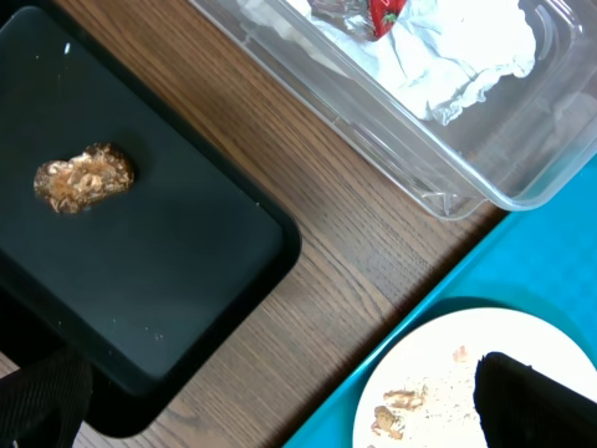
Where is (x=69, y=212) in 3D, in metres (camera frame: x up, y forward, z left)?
(0.008, 0.270, 0.157)

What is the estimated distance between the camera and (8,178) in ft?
0.914

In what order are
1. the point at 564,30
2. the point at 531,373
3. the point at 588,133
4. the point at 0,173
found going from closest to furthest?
1. the point at 531,373
2. the point at 588,133
3. the point at 0,173
4. the point at 564,30

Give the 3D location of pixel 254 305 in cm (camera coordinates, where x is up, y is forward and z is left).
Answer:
(-5.9, 29.1, 3.2)

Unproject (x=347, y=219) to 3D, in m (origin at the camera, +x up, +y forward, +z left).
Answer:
(0.003, 0.303, -0.036)

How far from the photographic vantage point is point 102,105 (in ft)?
0.930

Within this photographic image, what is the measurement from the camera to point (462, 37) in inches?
11.19

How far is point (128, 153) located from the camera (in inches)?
11.27

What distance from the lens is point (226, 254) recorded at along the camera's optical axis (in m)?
0.294

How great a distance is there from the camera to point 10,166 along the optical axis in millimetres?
278

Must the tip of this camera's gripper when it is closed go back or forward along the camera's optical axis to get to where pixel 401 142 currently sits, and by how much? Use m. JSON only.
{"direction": "forward", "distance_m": 0.150}

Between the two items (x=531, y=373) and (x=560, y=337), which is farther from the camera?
(x=560, y=337)

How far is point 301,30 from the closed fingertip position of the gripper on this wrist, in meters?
0.166

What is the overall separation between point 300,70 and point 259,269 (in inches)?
5.57

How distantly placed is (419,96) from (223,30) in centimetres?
14.9

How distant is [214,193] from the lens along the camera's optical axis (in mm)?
292

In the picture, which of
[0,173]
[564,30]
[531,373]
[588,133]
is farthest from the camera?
[564,30]

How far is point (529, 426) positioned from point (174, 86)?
0.944 feet

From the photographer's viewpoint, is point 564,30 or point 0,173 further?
point 564,30

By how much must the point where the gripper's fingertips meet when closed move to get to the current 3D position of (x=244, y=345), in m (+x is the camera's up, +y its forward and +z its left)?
(-0.056, 0.203, 0.036)

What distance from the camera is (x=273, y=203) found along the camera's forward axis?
11.69 inches

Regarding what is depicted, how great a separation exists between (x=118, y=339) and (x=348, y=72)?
240 mm

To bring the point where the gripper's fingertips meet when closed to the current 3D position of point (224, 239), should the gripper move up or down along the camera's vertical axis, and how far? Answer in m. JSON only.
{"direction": "up", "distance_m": 0.023}

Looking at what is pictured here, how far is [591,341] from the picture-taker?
1.046ft

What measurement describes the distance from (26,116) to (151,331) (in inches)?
7.00

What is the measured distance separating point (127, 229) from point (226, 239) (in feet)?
0.237
